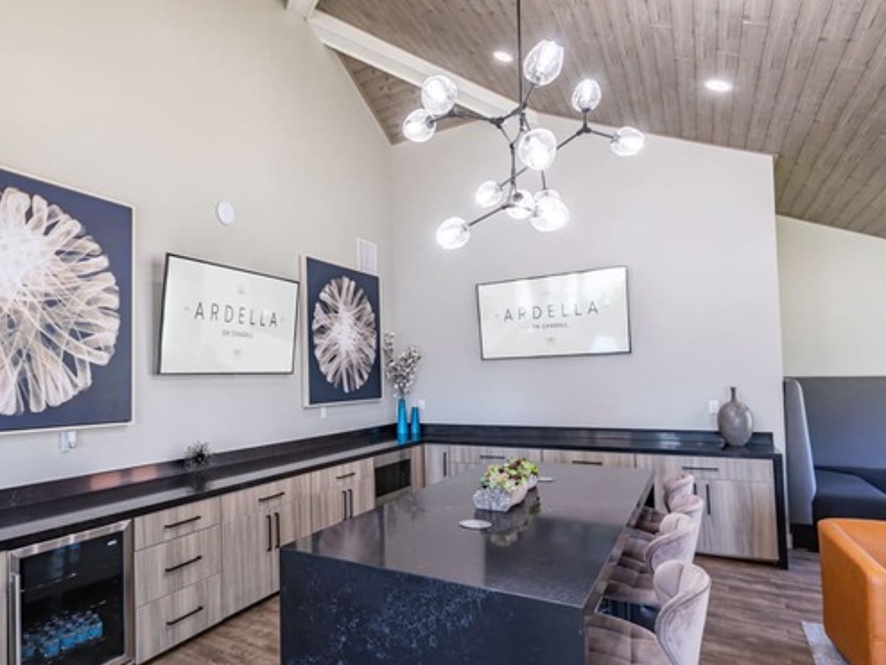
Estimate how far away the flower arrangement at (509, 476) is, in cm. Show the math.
Opposite edges: (480, 483), (537, 466)
Physical size: about 28.5 cm
Apparent size = sqrt((537 - 480)^2 + (483 - 466)^2) = 59 px
Focal length: about 540 px
Distance = focal length * physical size / apparent size = 540 * 28.5 / 59 = 260.8 cm
